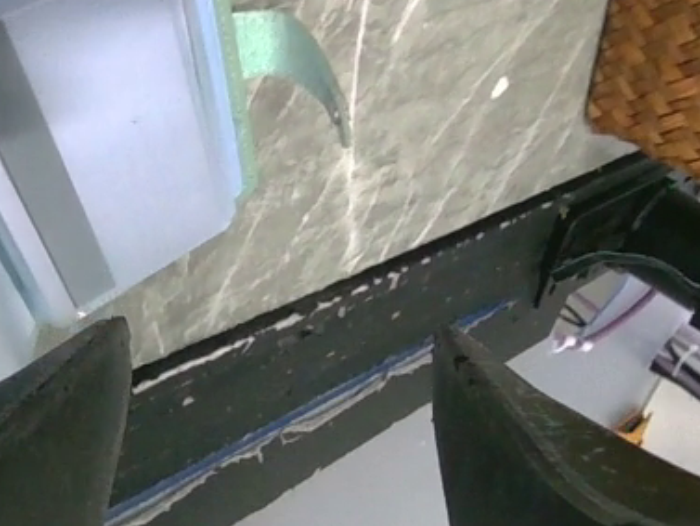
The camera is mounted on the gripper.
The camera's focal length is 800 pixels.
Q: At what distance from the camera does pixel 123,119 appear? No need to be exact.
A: 19cm or so.
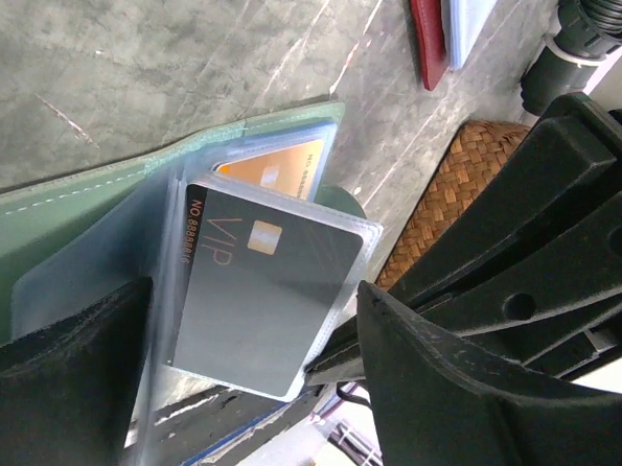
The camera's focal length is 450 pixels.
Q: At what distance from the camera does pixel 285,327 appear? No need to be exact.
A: 16cm or so.
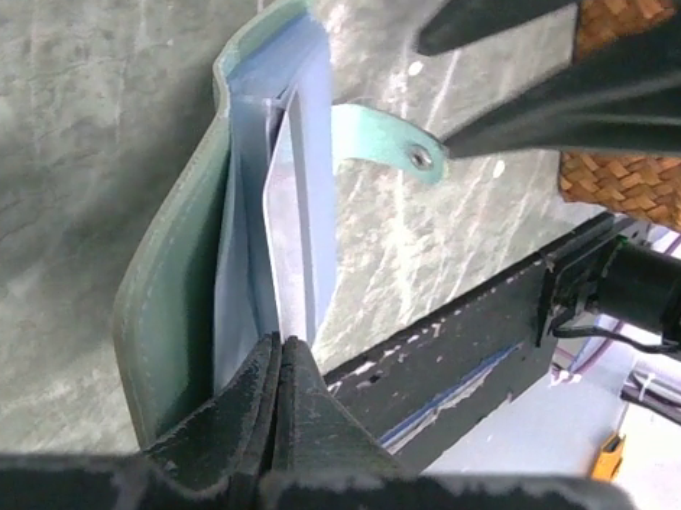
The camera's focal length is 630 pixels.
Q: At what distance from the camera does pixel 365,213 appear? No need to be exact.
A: 27cm or so.
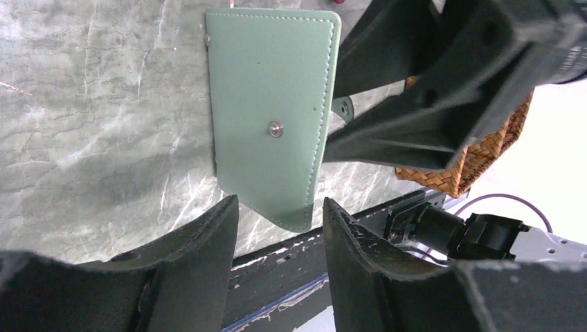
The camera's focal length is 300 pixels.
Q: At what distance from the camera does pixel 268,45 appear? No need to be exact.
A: 14cm or so.
